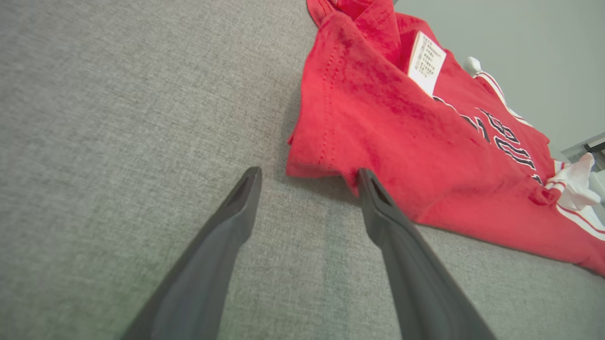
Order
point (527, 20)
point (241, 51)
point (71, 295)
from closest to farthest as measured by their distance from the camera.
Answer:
1. point (71, 295)
2. point (241, 51)
3. point (527, 20)

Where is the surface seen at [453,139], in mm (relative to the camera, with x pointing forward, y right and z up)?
(143, 95, 15)

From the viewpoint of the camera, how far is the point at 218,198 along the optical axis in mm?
98

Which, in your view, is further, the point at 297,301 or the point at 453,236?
the point at 453,236

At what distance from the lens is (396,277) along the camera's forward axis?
0.220ft

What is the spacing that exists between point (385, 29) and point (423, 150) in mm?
99

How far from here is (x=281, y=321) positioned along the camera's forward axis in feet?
0.297

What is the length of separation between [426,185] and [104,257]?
0.147 m

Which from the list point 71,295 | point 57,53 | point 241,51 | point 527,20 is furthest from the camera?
point 527,20

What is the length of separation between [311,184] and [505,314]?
0.506 ft

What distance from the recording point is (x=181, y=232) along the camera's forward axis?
88 mm

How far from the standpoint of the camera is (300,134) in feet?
0.337

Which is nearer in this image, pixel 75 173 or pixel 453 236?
pixel 75 173

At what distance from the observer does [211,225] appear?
74mm

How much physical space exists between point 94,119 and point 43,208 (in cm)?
3.7

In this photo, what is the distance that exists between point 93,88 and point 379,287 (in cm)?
15.9

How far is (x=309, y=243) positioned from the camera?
106 mm

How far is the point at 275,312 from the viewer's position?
0.091 meters

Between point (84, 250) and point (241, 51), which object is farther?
point (241, 51)

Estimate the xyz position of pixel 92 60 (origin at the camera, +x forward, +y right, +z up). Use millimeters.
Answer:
(100, -94, 46)

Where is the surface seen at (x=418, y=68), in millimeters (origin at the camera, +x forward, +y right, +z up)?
(136, 69, 56)

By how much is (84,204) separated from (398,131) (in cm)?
14.8

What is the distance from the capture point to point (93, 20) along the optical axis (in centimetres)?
10.8
